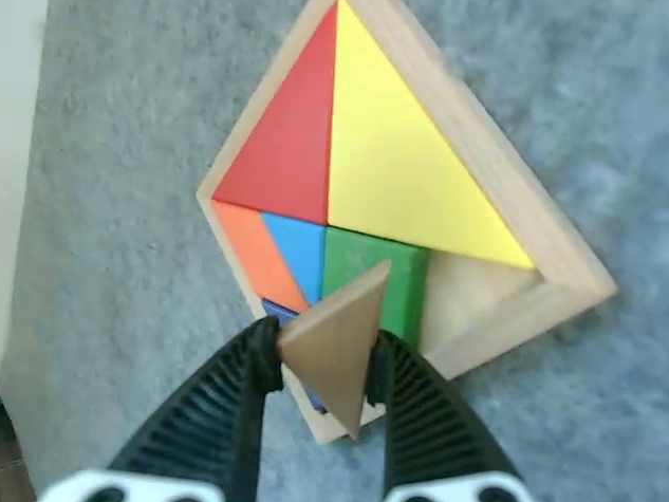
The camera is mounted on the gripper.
[request] Less than 6.6 cm between the lens and the brown triangle at (338, 324)?
[reply] Nope
[request] Less than 20 cm between the lens and pixel (591, 88)?
[reply] Yep
[request] Less than 13 cm between the lens and pixel (145, 311)?
[reply] Nope
[request] Less than 10 cm between the lens and pixel (293, 312)?
[reply] Nope
[request] Less than 30 cm between the lens and pixel (85, 398)?
[reply] Nope
[request] Less than 6 cm between the lens and pixel (577, 456)?
[reply] Nope
[request] Tell which is farther away: pixel (358, 127) or pixel (266, 264).
[reply] Pixel (266, 264)
